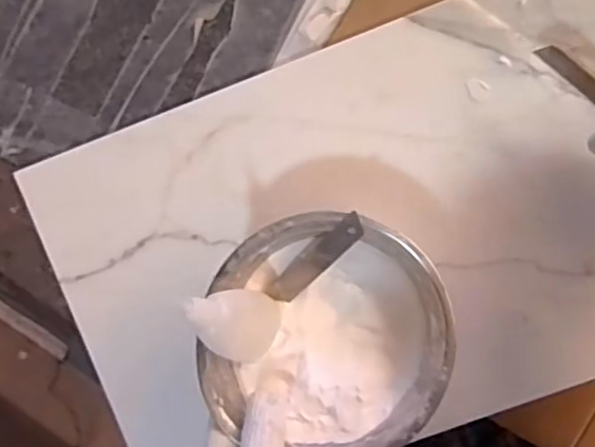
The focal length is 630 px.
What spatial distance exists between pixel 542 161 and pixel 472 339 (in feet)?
0.472

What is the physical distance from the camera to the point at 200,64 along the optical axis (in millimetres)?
491

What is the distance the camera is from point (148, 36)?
496 millimetres

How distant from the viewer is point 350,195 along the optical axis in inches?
18.30

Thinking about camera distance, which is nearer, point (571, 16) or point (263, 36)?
point (571, 16)

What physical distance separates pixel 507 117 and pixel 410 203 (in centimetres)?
9.6

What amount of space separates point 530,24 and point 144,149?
30.2 cm

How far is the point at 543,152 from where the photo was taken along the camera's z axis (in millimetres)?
441

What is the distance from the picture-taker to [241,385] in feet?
1.446

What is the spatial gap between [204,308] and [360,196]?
0.146 metres

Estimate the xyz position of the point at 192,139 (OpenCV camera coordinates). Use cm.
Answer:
(-7.6, -6.4, 48.2)

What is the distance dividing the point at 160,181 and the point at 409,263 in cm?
19.8

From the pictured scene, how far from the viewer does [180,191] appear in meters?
0.489

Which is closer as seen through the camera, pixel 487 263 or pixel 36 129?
pixel 487 263

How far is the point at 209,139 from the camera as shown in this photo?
479 millimetres

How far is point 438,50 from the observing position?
17.41 inches

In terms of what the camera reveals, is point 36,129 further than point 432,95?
Yes

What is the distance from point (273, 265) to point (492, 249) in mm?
162

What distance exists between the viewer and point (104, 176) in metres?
0.499

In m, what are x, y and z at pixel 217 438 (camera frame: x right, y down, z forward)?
(-0.048, 0.134, 0.418)

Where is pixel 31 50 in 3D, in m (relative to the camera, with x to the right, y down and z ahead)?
(-0.203, -0.136, 0.508)
